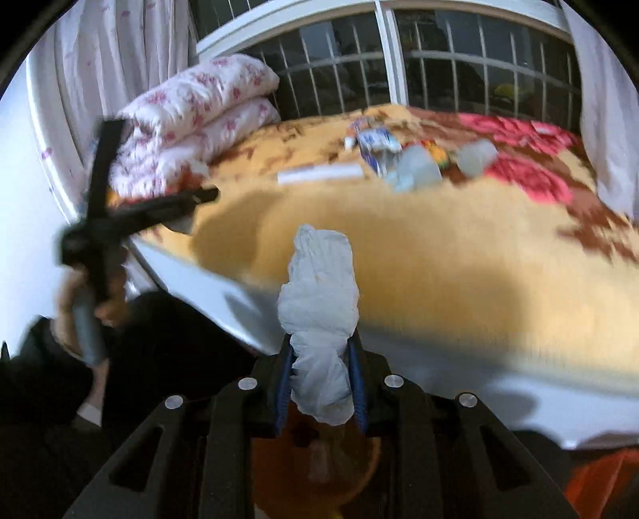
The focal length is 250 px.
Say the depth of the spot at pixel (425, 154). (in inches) Around 10.5 inches.
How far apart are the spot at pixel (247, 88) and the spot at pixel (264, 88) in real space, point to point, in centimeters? Around 9.5 centimeters.
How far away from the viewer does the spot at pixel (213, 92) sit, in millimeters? Around 494 millimeters.
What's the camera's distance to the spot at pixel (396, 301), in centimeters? Around 17.5 centimeters.
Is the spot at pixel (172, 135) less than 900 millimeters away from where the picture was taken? Yes.
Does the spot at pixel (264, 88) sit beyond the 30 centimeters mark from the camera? Yes.
